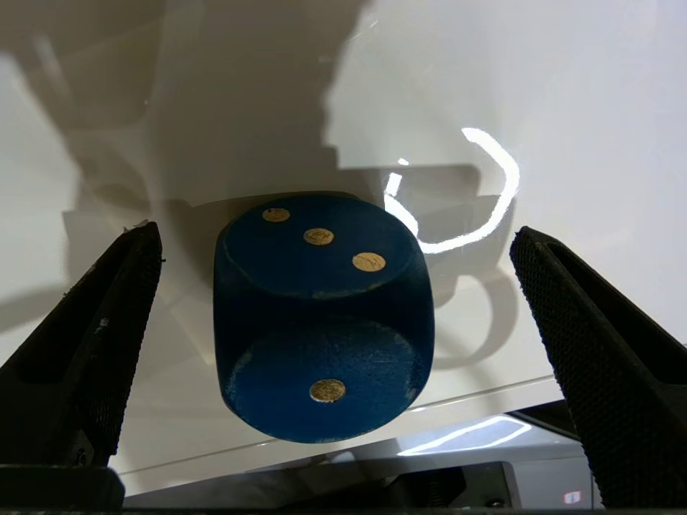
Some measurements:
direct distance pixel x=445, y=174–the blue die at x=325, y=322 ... 2.6 inches
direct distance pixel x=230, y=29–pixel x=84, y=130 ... 1.9 inches
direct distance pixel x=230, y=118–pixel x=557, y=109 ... 3.5 inches
